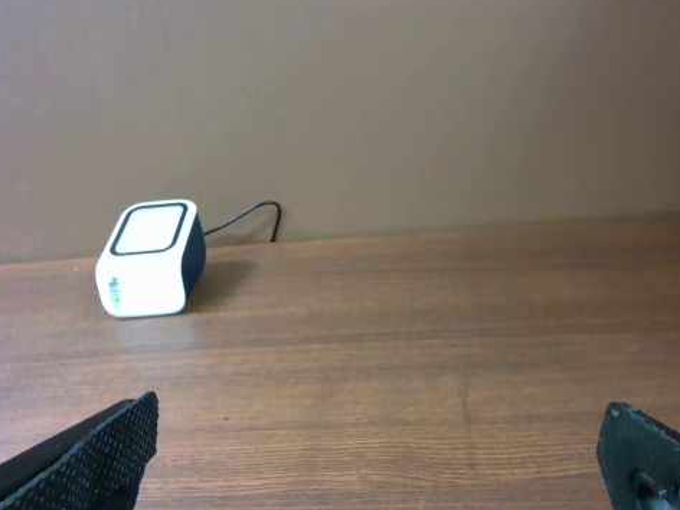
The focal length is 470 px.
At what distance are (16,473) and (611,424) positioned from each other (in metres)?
0.10

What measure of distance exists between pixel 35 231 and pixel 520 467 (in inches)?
26.67

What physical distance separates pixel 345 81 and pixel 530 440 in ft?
1.41

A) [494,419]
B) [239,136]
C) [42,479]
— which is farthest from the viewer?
[239,136]

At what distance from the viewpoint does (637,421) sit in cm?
7.9

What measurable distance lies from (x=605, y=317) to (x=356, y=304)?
0.24 meters

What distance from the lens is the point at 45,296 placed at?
22.87 inches

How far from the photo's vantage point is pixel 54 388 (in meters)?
0.42

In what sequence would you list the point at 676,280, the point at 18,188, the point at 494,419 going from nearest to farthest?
the point at 494,419
the point at 676,280
the point at 18,188

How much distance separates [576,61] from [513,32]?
3.32 inches

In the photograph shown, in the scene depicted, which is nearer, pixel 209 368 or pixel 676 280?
pixel 209 368

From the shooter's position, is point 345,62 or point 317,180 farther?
point 317,180

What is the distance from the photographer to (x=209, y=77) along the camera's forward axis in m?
0.56

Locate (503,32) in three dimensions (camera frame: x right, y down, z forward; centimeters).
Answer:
(18.6, -25.3, 51.5)

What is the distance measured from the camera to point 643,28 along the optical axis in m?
0.50

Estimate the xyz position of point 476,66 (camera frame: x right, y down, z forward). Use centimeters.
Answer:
(16.0, -22.0, 53.4)

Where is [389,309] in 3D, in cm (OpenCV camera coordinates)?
(5.0, 5.4, 46.5)

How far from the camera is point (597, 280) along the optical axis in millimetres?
468

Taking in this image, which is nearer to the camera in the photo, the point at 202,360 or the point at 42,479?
the point at 42,479

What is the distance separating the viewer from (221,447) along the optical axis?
1.095 ft

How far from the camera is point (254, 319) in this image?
0.48 metres

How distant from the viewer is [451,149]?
0.58 meters

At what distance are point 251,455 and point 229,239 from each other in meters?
0.38
